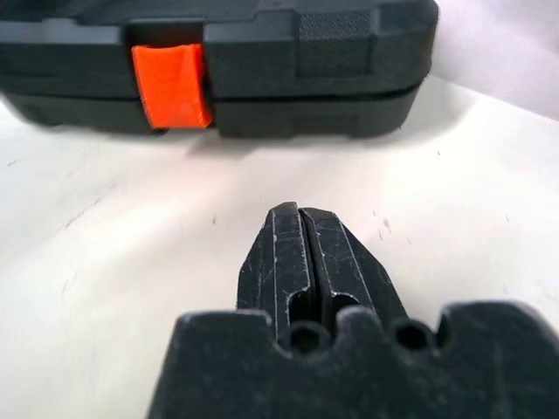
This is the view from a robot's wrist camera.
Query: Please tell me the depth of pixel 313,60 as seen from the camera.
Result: 0.139 m from the camera.
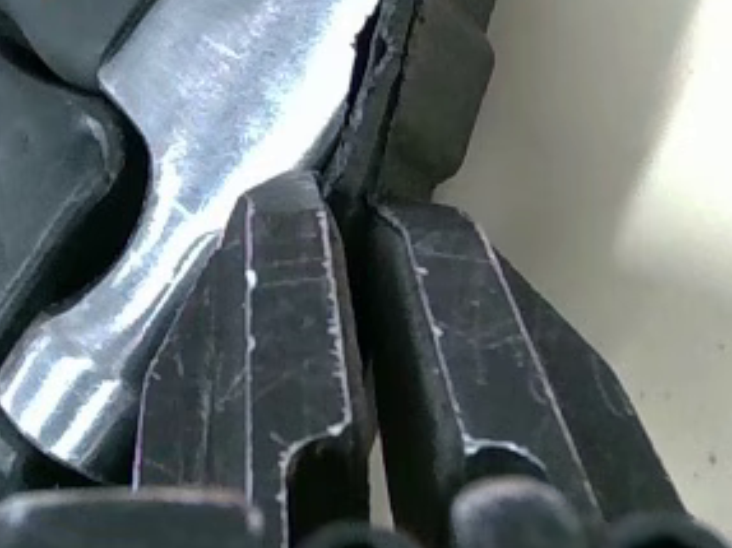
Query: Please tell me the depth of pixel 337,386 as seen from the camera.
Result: 0.065 m from the camera.
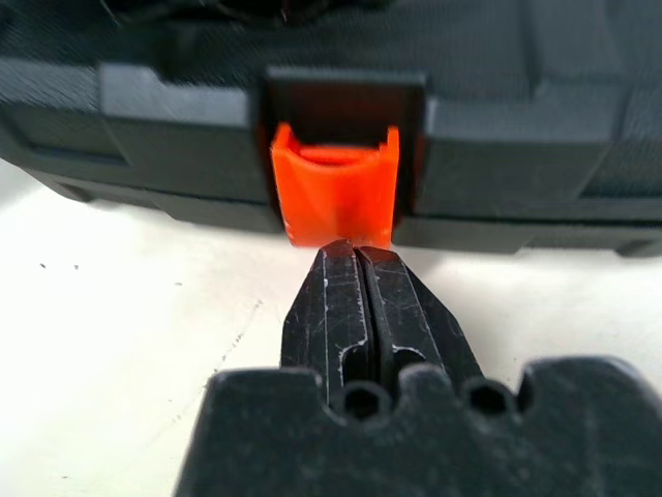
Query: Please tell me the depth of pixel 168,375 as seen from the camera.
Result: 0.116 m from the camera.
